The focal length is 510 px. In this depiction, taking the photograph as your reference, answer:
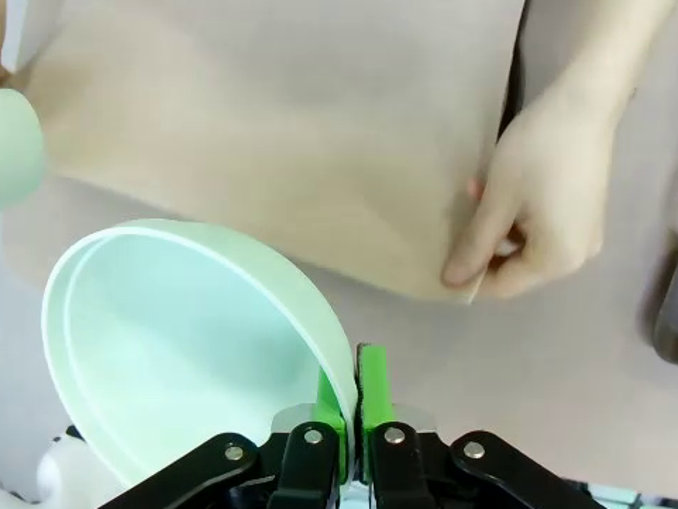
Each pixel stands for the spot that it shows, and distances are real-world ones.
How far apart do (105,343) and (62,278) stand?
0.03 meters

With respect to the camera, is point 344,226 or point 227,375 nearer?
point 227,375

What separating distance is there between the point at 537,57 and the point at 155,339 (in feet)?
1.12

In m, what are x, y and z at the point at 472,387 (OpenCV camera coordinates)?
(0.120, 0.120, 0.439)

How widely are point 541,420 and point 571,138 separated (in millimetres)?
290

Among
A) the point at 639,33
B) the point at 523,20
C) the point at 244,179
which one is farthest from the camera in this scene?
the point at 244,179

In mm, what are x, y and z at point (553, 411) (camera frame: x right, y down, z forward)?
(196, 145, 427)

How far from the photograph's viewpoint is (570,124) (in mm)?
248

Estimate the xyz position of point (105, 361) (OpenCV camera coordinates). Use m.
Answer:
(-0.080, 0.037, 0.161)

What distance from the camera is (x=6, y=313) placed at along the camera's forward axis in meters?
1.76

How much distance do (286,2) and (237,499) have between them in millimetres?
388

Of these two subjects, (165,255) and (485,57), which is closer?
(165,255)

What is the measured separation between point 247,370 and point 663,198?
36.2cm

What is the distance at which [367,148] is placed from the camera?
1.314ft

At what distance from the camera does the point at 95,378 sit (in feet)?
0.53

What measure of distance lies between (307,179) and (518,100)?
0.589 ft

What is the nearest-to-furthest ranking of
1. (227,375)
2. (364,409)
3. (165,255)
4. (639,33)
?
1. (364,409)
2. (165,255)
3. (227,375)
4. (639,33)

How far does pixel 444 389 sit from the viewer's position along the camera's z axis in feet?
1.47

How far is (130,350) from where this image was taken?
163mm

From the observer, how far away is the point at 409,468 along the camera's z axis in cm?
9.6

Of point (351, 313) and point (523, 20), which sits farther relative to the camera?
point (351, 313)

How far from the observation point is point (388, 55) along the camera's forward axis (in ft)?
1.24

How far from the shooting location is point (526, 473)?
0.09 m
